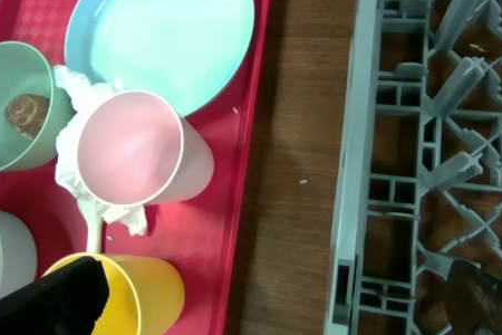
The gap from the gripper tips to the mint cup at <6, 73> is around 0.370 meters.
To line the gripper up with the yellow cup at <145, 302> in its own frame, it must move 0.105 meters down.
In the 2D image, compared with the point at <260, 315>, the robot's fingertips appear higher.
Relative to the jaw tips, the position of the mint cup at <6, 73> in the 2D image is higher.
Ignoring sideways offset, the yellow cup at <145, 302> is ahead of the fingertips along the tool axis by 0.085 meters.
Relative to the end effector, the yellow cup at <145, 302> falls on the left.
